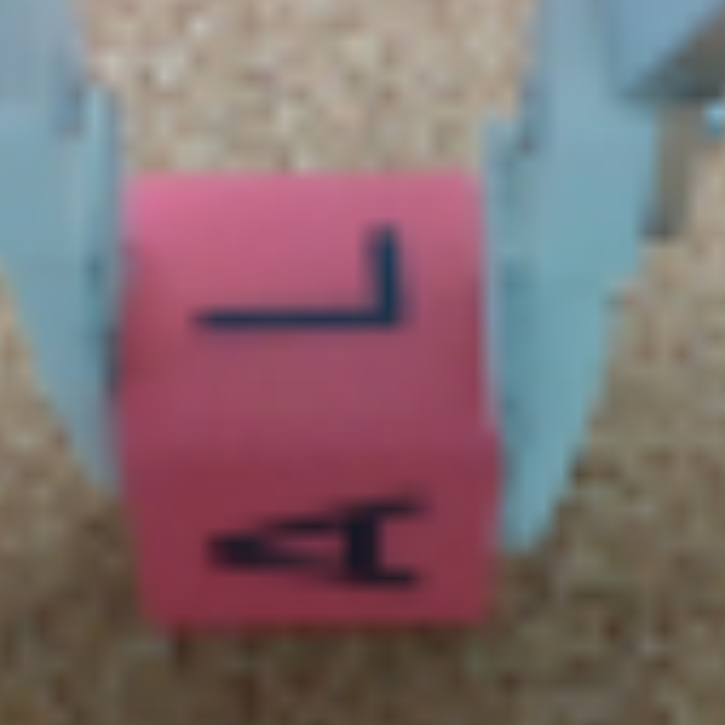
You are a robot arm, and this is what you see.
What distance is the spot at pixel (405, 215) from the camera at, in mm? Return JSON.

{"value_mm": 177}

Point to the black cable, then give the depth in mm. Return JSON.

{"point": null, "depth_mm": null}

